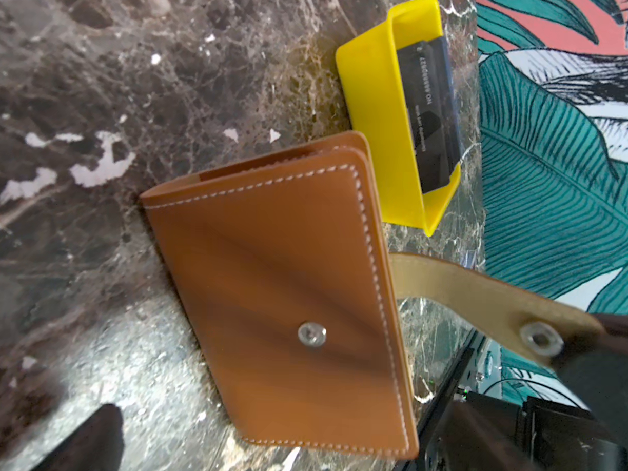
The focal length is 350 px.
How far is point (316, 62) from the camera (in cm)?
20.1
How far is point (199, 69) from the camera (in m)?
0.140
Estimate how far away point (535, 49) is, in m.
0.521
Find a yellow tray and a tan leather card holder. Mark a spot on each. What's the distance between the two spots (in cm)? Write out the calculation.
Yellow tray: at (366, 57), depth: about 19.7 cm
Tan leather card holder: at (267, 228), depth: about 10.4 cm
Gap across the image: about 10.4 cm
Depth gap = 19.7 - 10.4 = 9.3 cm
Total distance = sqrt(gap across the image^2 + depth gap^2) = sqrt(10.4^2 + 9.3^2) = 14.0 cm
